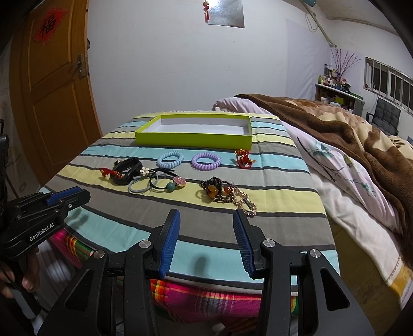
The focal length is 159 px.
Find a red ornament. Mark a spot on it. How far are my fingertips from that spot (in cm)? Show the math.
Where the fingertips would meet: at (207, 217), depth: about 12.9 cm
Red ornament: at (244, 159), depth: about 28.1 cm
Forward = object depth - fingertip depth = 28.1 - 12.9 = 15.2 cm
Right of the fingertips: about 6.9 cm
Down from the fingertips: about -6.2 cm
Total distance = sqrt(forward^2 + right^2 + down^2) = sqrt(15.2^2 + 6.9^2 + (-6.2)^2) = 17.8 cm
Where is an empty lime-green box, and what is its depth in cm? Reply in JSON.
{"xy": [194, 138], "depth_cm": 33.4}
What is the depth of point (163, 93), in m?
1.286
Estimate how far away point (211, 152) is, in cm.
32.7
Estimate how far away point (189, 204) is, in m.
0.214
